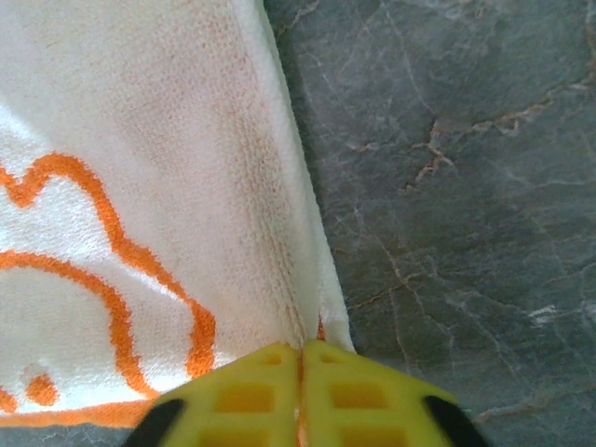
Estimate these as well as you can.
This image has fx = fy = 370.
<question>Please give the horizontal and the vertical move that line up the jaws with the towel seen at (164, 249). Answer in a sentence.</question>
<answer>In its own frame, the gripper should go toward the towel by 37mm left and 23mm up.</answer>
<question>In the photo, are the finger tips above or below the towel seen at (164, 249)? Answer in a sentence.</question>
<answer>The finger tips appear below the towel seen at (164, 249) in the photo.</answer>
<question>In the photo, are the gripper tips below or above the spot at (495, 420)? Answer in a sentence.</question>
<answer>In the photo, the gripper tips are above the spot at (495, 420).</answer>
